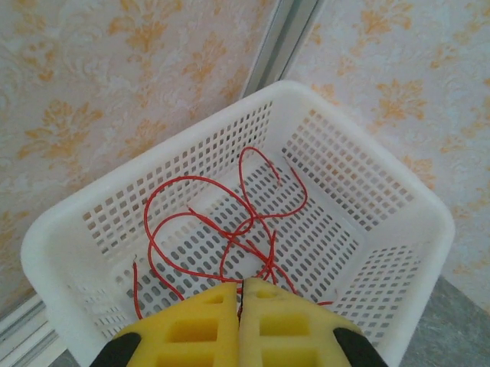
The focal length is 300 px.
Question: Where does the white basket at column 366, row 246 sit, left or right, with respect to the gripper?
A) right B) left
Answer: A

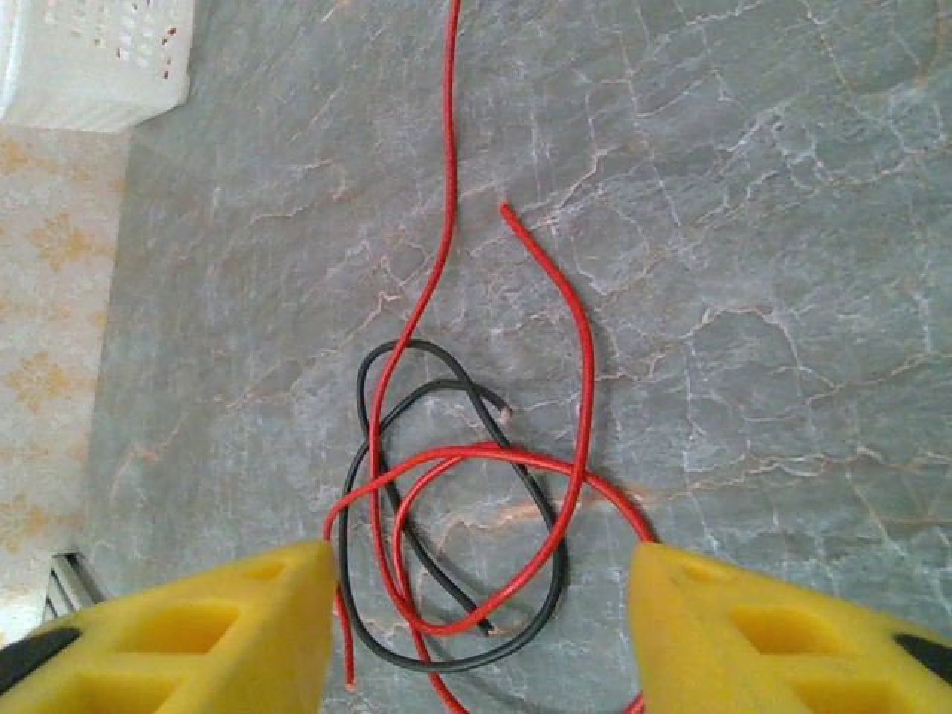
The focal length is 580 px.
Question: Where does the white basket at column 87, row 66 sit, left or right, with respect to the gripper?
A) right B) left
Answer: B

